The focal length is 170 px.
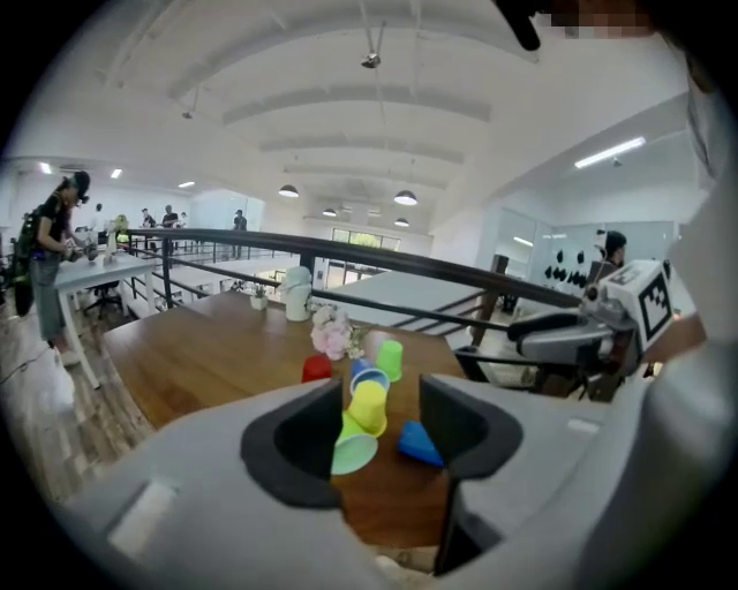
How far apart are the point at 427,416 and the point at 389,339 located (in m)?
0.494

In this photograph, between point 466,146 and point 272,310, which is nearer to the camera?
point 272,310

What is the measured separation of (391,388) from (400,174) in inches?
192.87

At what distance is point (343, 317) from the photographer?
0.430 m

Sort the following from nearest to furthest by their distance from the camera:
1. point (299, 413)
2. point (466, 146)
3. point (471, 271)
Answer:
1. point (299, 413)
2. point (471, 271)
3. point (466, 146)

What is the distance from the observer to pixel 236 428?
41 mm

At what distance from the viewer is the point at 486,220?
2.741 metres

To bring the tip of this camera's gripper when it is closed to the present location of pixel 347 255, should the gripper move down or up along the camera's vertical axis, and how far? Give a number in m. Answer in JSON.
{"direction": "up", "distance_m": 0.201}

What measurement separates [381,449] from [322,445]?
218mm

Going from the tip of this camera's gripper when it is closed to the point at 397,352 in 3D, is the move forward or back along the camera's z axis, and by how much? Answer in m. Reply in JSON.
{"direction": "forward", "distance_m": 0.255}

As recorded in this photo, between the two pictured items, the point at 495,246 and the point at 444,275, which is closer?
the point at 444,275

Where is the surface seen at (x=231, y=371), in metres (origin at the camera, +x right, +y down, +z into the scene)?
(-0.305, 0.166, 0.282)

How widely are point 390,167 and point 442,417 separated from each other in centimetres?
492.7

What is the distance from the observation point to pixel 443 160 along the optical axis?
3246 mm

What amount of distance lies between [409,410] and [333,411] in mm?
281

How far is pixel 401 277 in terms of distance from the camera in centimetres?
213.3

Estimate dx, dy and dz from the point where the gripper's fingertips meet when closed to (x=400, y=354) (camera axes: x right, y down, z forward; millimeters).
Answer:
(44, 83, 260)

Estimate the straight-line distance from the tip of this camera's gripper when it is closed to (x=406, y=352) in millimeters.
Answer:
422

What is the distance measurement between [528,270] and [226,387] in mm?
4454

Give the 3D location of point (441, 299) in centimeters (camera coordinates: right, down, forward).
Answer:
(83.0, 8.3, 217.6)

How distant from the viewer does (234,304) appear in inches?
22.22

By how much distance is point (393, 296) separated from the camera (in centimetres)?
215.6

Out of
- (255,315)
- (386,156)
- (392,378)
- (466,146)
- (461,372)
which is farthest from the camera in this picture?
(386,156)

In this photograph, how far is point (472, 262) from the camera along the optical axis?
3045 millimetres

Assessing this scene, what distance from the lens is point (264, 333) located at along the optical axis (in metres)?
0.447

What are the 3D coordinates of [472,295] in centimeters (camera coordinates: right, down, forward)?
(127.3, 3.9, 215.9)

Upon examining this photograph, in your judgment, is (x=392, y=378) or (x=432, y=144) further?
(x=432, y=144)
